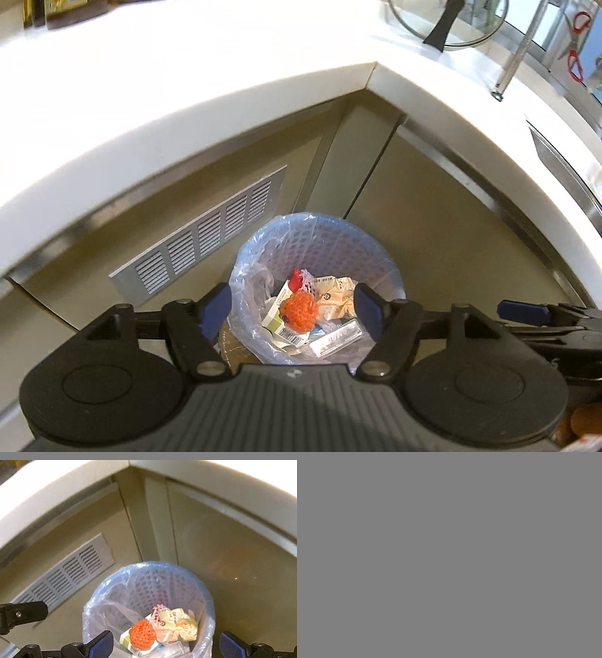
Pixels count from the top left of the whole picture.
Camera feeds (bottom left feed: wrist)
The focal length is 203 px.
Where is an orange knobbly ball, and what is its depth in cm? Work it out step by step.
Location: (142, 633)
Opposite edges: (131, 644), (153, 629)
Span in pixels = √((153 - 131)² + (644 - 629)²) = 27 px
Real span ≈ 5.6 cm
Distance = focal length × real span / span in pixels = 203 × 5.6 / 27 = 42.1 cm
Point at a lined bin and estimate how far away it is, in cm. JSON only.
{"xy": [202, 593], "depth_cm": 36.4}
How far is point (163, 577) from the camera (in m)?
0.430
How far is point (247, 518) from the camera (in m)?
0.197
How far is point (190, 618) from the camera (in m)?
0.407
